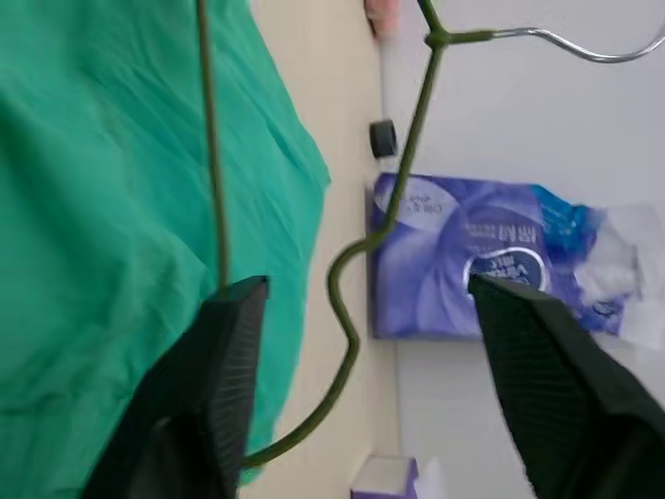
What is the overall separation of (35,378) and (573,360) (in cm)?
13.1

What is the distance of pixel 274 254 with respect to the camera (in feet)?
0.895

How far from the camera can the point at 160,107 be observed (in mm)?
179

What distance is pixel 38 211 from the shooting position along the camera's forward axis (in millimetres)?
114

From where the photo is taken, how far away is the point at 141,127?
17.2 cm

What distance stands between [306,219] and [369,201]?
0.872 ft

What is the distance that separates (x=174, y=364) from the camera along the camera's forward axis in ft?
0.216

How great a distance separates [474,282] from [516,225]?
1.511 ft

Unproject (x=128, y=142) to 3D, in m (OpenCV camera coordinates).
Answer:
(-0.079, -0.042, 0.163)

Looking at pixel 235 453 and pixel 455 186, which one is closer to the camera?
pixel 235 453

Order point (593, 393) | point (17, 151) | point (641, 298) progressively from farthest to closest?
point (641, 298) > point (17, 151) > point (593, 393)

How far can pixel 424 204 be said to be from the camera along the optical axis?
0.527m

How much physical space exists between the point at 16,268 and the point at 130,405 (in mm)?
75

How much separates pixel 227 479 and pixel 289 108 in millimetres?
290

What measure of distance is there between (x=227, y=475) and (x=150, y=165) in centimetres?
14.1

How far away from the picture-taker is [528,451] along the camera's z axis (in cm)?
7.7

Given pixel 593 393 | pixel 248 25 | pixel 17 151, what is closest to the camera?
pixel 593 393

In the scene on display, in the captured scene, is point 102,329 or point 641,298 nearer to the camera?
point 102,329

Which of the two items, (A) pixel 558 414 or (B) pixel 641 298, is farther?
(B) pixel 641 298

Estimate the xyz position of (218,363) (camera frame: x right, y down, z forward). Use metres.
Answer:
(-0.018, 0.018, 0.066)

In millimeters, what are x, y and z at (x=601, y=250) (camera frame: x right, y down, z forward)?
(358, 1, 531)

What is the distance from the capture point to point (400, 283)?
525mm

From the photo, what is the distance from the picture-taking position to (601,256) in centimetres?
53.0
